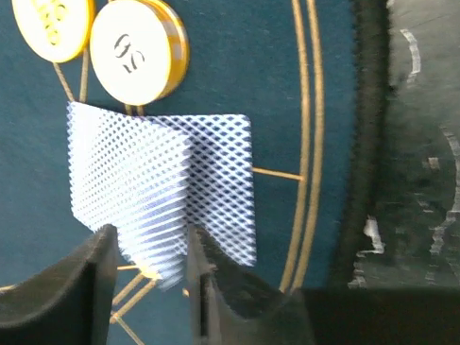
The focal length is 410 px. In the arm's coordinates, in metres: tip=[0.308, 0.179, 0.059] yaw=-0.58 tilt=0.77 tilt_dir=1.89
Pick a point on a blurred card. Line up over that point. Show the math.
Blurred card: pixel (134, 176)
Where the gripper would land: (203, 197)
Error right in the image ≈ -0.030 m
Error up in the image ≈ 0.006 m
Image right, in the arm's axes = (cos(yaw), sin(yaw)) = (cos(-0.58), sin(-0.58)) = (0.836, -0.548)
Image up, in the arm's axes = (-sin(yaw), cos(yaw)) = (0.548, 0.836)
Move = error right × image right + error up × image up = -0.030 × (0.836, -0.548) + 0.006 × (0.548, 0.836) = (-0.022, 0.021) m
Target = tip + move = (0.308, 0.179) + (-0.022, 0.021) = (0.286, 0.200) m
Length of the move = √((-0.022)² + 0.021²) = 0.030 m
Lined up to begin with (within 0.02 m)? 0.030 ≥ 0.02, so no
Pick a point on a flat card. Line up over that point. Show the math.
Flat card: pixel (227, 181)
Where the gripper would land: (203, 197)
Error right in the image ≈ 0.011 m
Error up in the image ≈ 0.009 m
Image right, in the arm's axes = (cos(yaw), sin(yaw)) = (cos(-0.58), sin(-0.58)) = (0.836, -0.548)
Image up, in the arm's axes = (-sin(yaw), cos(yaw)) = (0.548, 0.836)
Move = error right × image right + error up × image up = 0.011 × (0.836, -0.548) + 0.009 × (0.548, 0.836) = (0.014, 0.001) m
Target = tip + move = (0.308, 0.179) + (0.014, 0.001) = (0.322, 0.180) m
Length of the move = √(0.014² + 0.001²) = 0.014 m
Lined up to begin with (within 0.02 m)? 0.014 < 0.02, so yes
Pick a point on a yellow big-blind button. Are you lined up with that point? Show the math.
Yellow big-blind button: pixel (53, 6)
Where the gripper would land: (203, 197)
Error right in the image ≈ -0.080 m
Error up in the image ≈ 0.076 m
Image right, in the arm's axes = (cos(yaw), sin(yaw)) = (cos(-0.58), sin(-0.58)) = (0.836, -0.548)
Image up, in the arm's axes = (-sin(yaw), cos(yaw)) = (0.548, 0.836)
Move = error right × image right + error up × image up = -0.080 × (0.836, -0.548) + 0.076 × (0.548, 0.836) = (-0.025, 0.107) m
Target = tip + move = (0.308, 0.179) + (-0.025, 0.107) = (0.283, 0.286) m
Length of the move = √((-0.025)² + 0.107²) = 0.110 m
Lined up (within 0.02 m)? 0.110 ≥ 0.02, so no
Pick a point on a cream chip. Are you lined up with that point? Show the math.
Cream chip: pixel (137, 39)
Where the gripper would land: (203, 197)
Error right in the image ≈ -0.025 m
Error up in the image ≈ 0.064 m
Image right, in the arm's axes = (cos(yaw), sin(yaw)) = (cos(-0.58), sin(-0.58)) = (0.836, -0.548)
Image up, in the arm's axes = (-sin(yaw), cos(yaw)) = (0.548, 0.836)
Move = error right × image right + error up × image up = -0.025 × (0.836, -0.548) + 0.064 × (0.548, 0.836) = (0.014, 0.067) m
Target = tip + move = (0.308, 0.179) + (0.014, 0.067) = (0.322, 0.246) m
Length of the move = √(0.014² + 0.067²) = 0.068 m
Lined up (within 0.02 m)? 0.068 ≥ 0.02, so no
